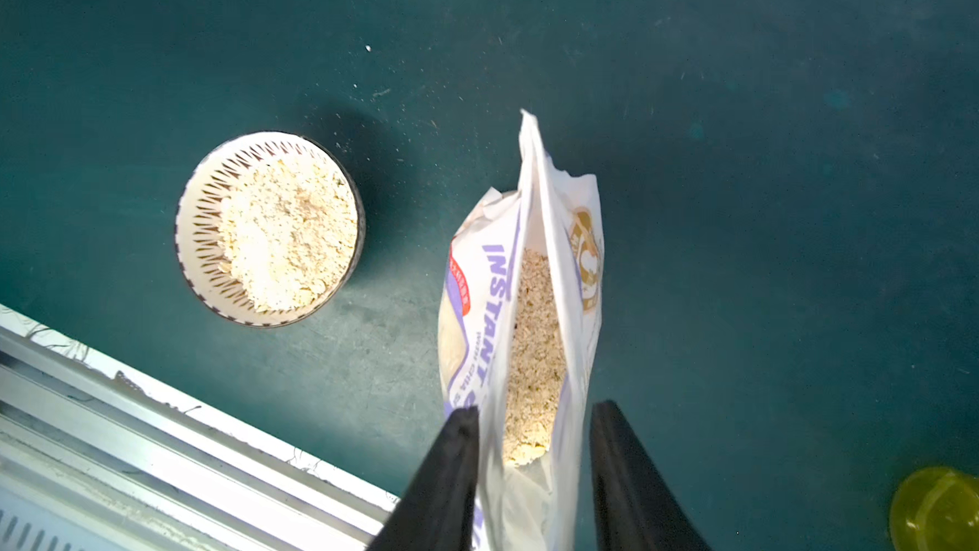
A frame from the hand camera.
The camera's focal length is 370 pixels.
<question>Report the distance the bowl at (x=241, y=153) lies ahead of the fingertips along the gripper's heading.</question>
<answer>0.170 metres</answer>
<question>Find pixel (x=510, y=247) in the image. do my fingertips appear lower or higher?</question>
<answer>lower</answer>
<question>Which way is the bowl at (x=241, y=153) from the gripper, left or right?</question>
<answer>left</answer>
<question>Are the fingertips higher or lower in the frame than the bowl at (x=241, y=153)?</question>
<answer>lower</answer>
